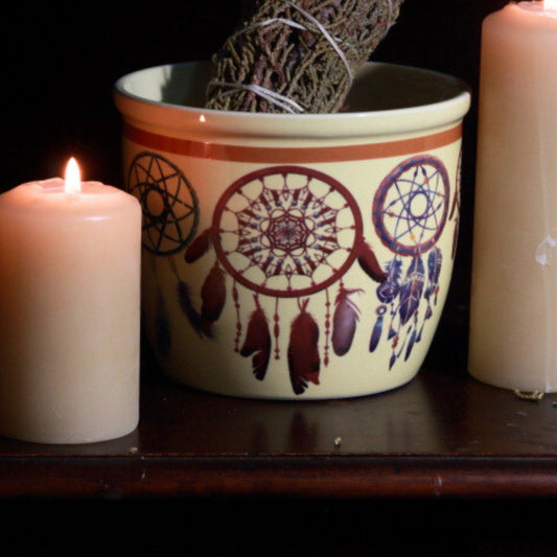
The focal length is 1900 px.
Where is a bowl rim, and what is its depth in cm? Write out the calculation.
Pixel: (301, 120)
Edges: (116, 105), (467, 111)
Apparent size = √((467 - 116)² + (111 - 105)²) = 351 px
Physical size ≈ 13.2 cm
Depth = focal length × physical size / apparent size = 1900 × 13.2 / 351 = 71.5 cm
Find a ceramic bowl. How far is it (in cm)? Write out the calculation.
Pixel: (294, 231)
Edges: (143, 244), (457, 218)
Apparent size = √((457 - 143)² + (244 - 218)²) = 315 px
Physical size ≈ 12.2 cm
Depth = focal length × physical size / apparent size = 1900 × 12.2 / 315 = 73.6 cm
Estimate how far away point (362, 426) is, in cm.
72.8
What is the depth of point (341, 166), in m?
0.715
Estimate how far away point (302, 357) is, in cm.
74.1
